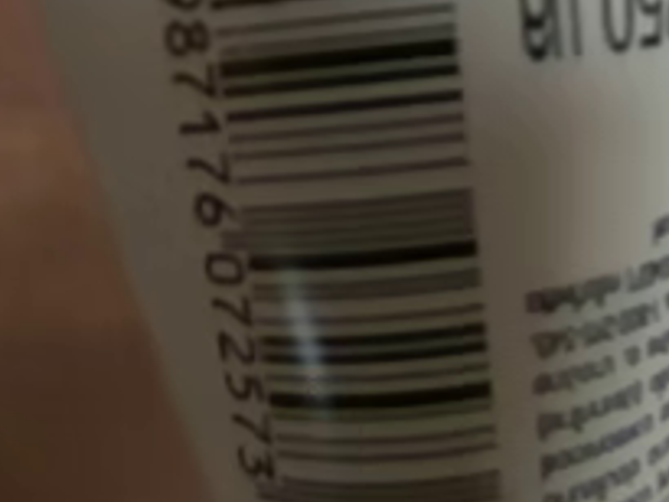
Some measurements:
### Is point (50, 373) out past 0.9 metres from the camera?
No.

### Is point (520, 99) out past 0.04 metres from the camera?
Yes.

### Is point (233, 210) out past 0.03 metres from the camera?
Yes.

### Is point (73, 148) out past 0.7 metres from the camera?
No.

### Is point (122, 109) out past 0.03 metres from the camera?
Yes.

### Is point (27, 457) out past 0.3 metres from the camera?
Yes.

